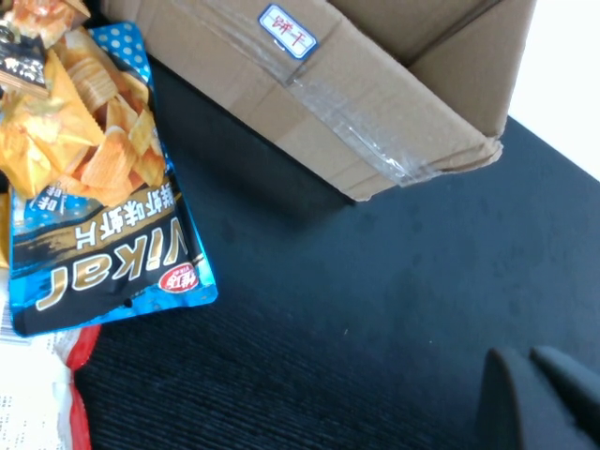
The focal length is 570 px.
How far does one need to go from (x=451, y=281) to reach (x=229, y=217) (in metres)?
0.245

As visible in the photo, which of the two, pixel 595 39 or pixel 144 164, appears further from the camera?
pixel 595 39

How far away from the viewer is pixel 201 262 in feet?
1.506

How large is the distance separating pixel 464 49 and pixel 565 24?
145mm

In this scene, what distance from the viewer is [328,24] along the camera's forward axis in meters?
0.347

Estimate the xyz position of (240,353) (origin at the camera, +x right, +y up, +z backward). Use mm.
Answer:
(-49, -97, -476)

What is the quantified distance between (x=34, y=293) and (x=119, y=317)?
0.193 ft

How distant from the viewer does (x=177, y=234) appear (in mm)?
439

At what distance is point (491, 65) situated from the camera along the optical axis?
427 millimetres

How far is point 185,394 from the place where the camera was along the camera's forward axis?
0.450 m

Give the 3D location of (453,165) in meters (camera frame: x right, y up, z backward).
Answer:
(0.111, 0.052, -0.408)

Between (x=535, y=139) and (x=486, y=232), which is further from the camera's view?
(x=535, y=139)

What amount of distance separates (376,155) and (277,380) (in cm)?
20.7

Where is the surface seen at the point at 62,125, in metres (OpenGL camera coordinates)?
(-0.154, 0.074, -0.374)

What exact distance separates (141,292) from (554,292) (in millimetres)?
465

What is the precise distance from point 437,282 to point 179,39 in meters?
0.335

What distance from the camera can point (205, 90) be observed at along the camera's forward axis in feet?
1.637

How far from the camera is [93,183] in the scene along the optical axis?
0.402 m

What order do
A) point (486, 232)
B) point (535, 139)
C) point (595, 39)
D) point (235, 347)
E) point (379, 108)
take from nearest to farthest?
point (379, 108) < point (235, 347) < point (595, 39) < point (486, 232) < point (535, 139)

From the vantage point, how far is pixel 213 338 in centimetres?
46.8

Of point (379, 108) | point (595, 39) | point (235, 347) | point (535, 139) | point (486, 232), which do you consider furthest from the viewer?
point (535, 139)

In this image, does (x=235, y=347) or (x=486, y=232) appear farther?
(x=486, y=232)

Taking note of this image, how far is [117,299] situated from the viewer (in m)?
0.402
